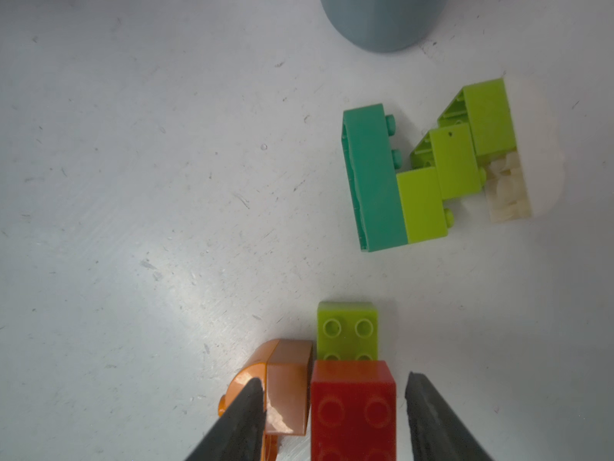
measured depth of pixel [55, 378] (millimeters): 152
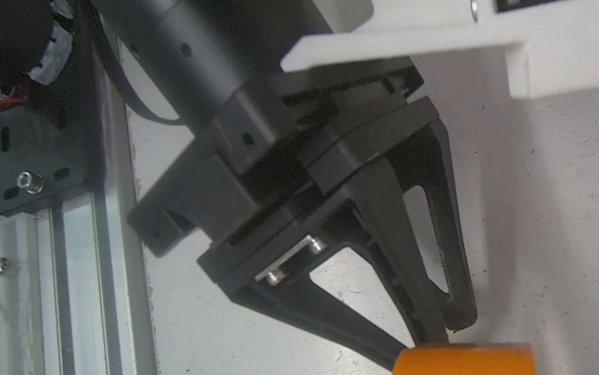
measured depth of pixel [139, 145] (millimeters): 305
